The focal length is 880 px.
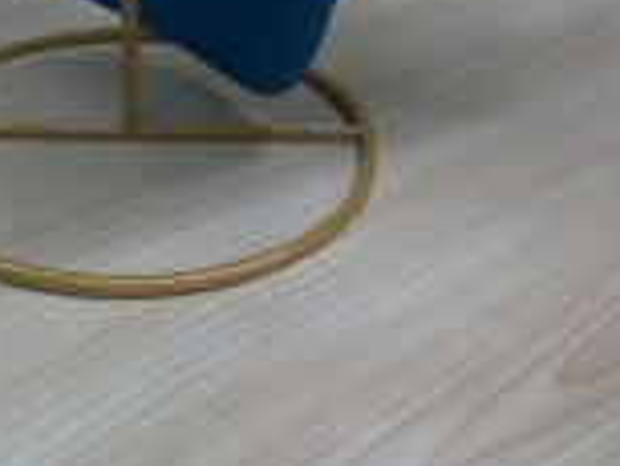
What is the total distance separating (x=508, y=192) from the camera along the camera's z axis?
286 millimetres

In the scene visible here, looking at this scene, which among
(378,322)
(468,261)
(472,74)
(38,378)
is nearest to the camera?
(38,378)

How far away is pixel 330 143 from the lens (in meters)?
0.299

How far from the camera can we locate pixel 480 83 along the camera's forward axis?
349mm

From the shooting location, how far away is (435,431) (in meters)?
0.203

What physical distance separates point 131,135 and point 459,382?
0.137 metres

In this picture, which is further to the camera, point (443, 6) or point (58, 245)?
point (443, 6)

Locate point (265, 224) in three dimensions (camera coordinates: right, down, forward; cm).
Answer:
(-1.3, -0.2, 25.9)

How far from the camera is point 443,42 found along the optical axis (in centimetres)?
37.6

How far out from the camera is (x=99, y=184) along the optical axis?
267 millimetres

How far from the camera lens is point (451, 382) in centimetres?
21.6

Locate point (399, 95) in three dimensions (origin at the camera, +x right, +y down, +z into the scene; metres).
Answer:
(0.033, -0.052, 0.334)

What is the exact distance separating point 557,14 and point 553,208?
16.5cm

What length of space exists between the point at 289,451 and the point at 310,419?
0.011m

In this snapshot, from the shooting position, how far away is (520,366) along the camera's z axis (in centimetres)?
22.3

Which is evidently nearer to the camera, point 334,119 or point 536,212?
point 536,212

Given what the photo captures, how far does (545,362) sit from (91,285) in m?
0.117
